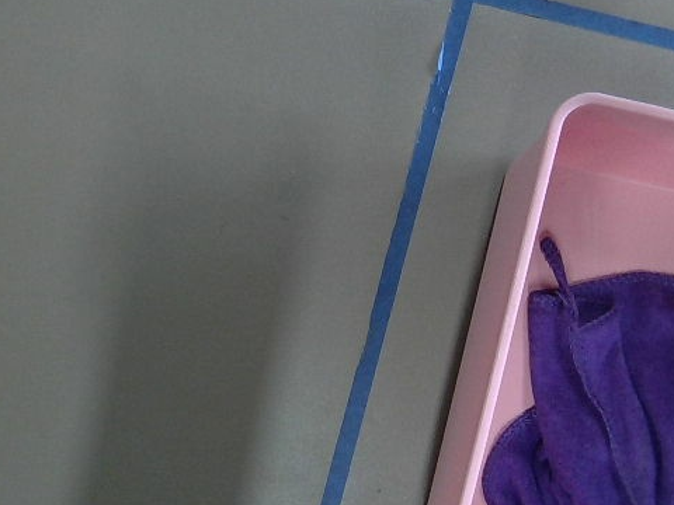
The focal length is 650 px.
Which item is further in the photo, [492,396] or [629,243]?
[629,243]

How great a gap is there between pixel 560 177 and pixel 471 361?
10.9 centimetres

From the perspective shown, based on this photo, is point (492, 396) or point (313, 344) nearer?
point (492, 396)

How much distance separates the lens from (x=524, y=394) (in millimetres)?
344

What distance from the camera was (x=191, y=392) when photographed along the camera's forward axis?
0.35 meters

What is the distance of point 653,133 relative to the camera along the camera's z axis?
261 mm

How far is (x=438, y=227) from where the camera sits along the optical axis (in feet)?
1.13

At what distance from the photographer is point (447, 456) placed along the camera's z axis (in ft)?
1.04

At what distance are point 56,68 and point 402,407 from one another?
0.854 ft

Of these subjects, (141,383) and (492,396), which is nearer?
(492,396)

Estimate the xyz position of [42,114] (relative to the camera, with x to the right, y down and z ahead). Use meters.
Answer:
(-0.159, -0.075, 0.347)

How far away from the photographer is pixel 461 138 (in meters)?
0.34

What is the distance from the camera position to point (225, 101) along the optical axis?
0.34 meters

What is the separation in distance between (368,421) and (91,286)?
0.17 metres

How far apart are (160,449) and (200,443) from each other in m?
0.02

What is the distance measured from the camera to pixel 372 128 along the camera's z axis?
343mm

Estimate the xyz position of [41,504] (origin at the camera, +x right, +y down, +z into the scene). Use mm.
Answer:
(-163, 139, 355)

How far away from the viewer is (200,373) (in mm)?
350

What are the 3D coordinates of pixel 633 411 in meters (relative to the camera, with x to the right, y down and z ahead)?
(0.143, 0.077, 0.316)

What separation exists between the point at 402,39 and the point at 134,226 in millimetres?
174

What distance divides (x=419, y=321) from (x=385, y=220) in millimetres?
57
